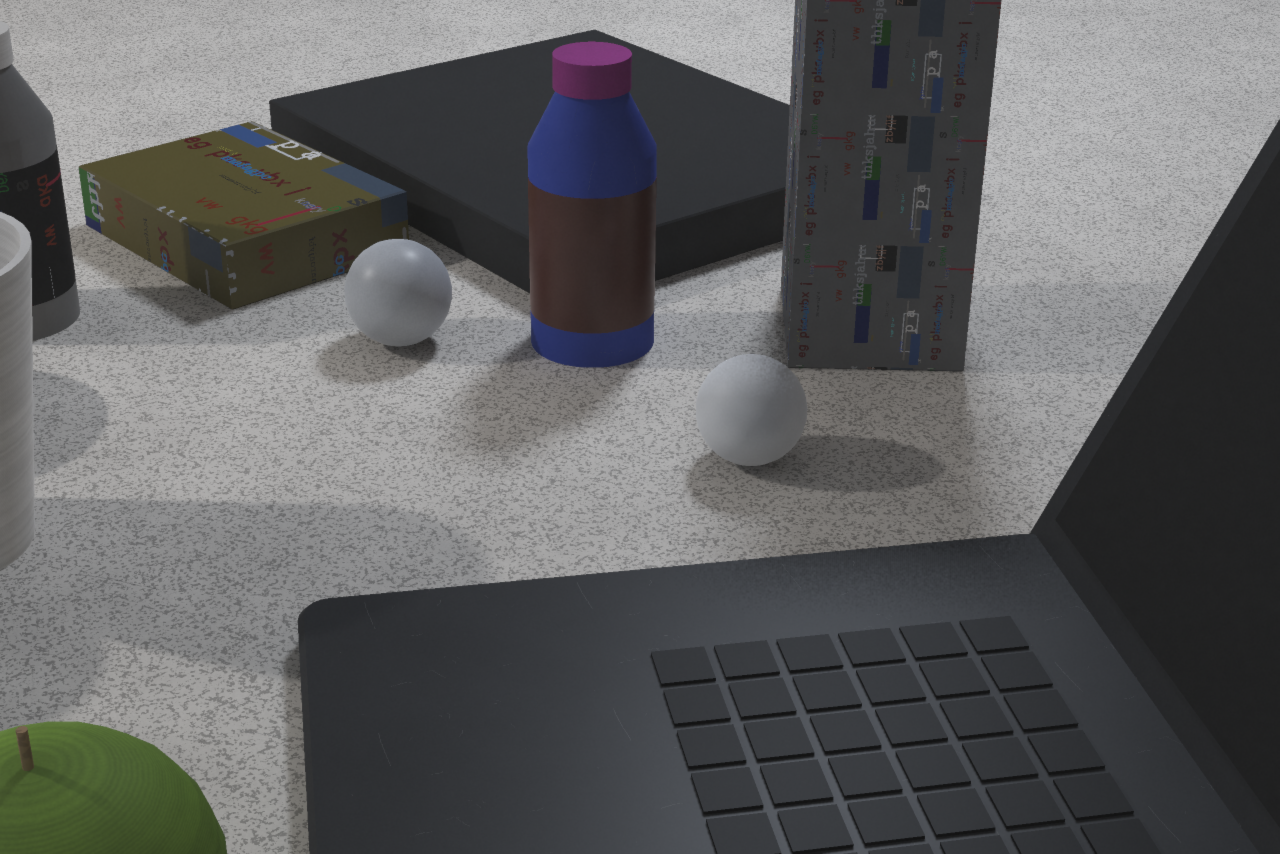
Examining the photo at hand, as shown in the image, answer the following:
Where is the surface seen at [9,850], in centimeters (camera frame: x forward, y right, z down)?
(39.6, -13.1, 8.8)

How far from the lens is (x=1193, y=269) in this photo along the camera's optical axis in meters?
0.584

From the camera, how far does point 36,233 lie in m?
0.749

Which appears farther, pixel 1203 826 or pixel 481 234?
pixel 481 234

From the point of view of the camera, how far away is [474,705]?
53.6cm

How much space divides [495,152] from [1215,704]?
1.575ft

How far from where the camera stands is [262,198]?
82.4 cm

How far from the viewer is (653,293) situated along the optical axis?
756 mm

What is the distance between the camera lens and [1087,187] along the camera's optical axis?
36.56 inches

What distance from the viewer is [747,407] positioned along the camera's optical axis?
2.157ft

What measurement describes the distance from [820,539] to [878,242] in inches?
5.57

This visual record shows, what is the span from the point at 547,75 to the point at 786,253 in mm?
263

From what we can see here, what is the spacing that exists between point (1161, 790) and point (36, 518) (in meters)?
0.377

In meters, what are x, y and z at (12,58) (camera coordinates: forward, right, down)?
(0.735, -0.243, -0.143)

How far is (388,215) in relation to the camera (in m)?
0.833

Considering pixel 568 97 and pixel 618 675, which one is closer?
pixel 618 675

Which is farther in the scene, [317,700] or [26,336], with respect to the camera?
[26,336]
